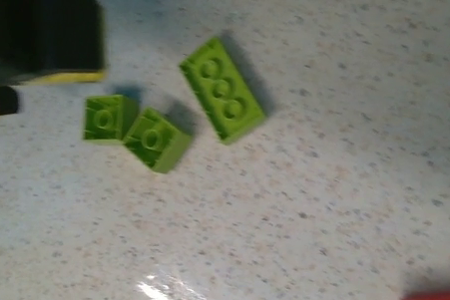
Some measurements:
Input: narrower than 2 inches, the green lego brick at pixel x=223, y=93?
Output: Yep
